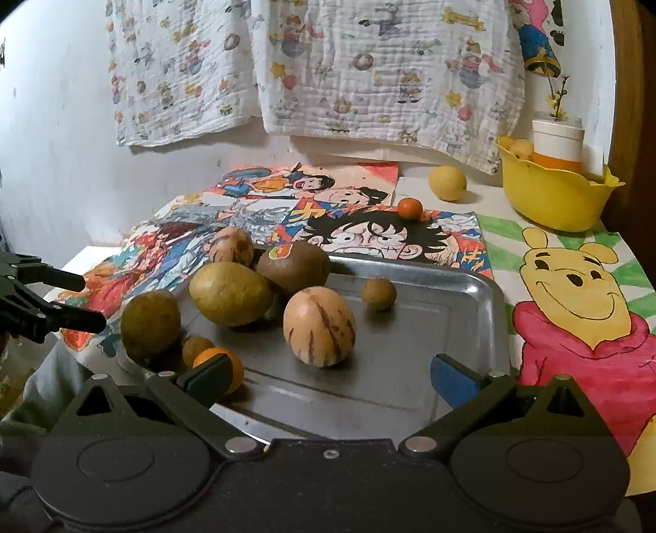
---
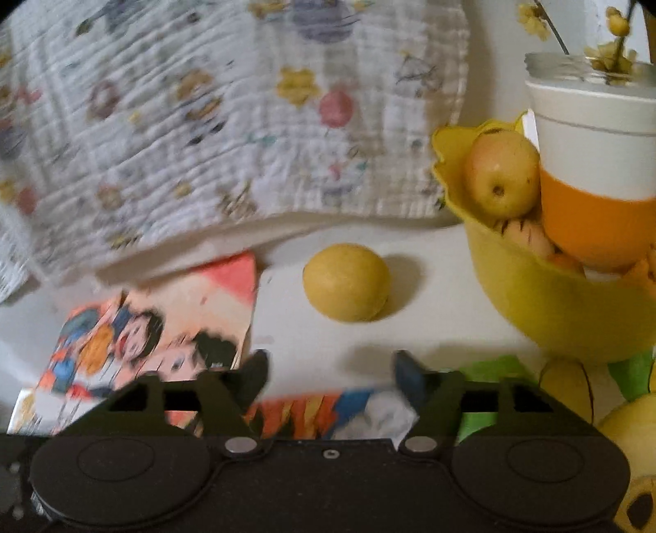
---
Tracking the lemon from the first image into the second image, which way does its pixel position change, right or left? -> left
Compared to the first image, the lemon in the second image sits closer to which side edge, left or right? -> left
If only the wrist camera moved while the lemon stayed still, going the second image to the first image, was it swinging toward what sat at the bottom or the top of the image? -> the bottom
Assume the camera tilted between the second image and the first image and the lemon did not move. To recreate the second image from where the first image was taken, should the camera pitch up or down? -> up
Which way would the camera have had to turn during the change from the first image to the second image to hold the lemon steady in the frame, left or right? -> left
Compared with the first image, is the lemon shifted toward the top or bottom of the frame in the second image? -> bottom
